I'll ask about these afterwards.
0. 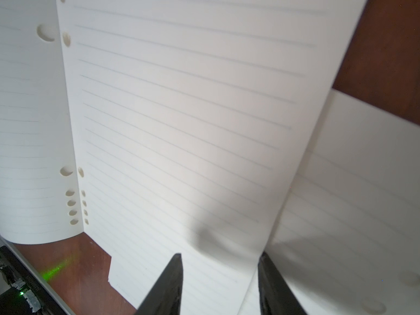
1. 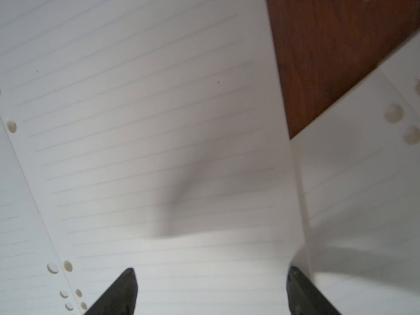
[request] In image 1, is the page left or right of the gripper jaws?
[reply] Left
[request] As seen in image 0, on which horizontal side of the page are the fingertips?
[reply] Left
